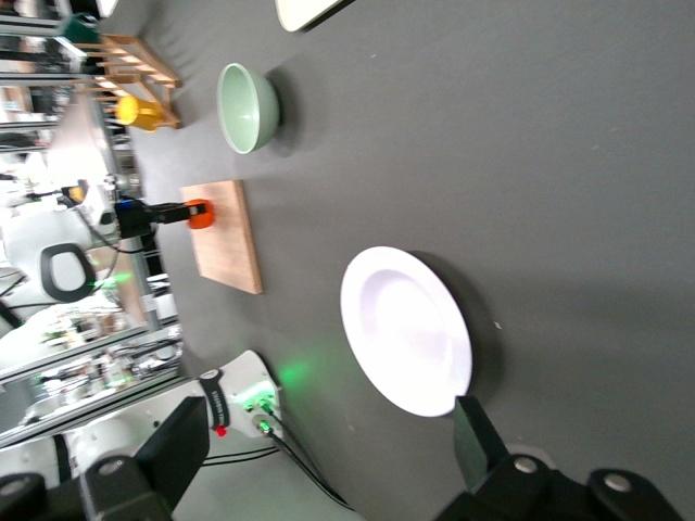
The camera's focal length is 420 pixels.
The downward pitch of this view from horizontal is 36°.
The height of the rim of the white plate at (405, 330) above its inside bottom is 1 inch.
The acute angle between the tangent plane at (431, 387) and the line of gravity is 59°.
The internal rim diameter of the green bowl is 5 inches.
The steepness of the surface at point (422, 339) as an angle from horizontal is 7°.
